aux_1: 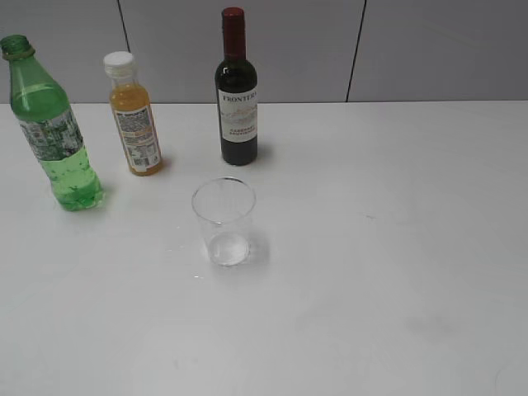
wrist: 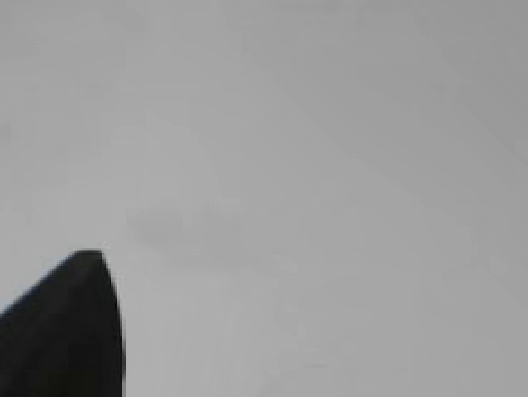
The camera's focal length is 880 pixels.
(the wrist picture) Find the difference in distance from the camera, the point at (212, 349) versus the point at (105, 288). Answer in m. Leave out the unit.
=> 0.239
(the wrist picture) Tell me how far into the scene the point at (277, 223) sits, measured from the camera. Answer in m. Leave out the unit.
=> 0.385
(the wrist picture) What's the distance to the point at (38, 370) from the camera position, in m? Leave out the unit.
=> 0.097
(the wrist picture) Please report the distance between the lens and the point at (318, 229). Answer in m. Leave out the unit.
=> 0.383
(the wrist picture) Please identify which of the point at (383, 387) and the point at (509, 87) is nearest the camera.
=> point at (383, 387)
